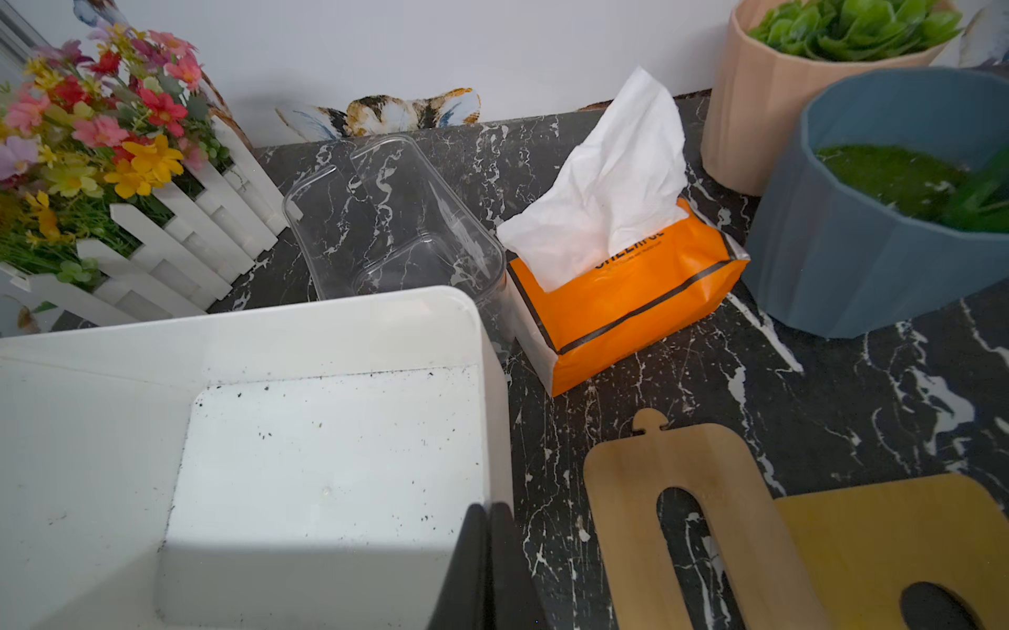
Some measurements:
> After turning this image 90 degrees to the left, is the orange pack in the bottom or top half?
Top.
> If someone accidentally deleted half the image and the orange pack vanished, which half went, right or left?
Right.
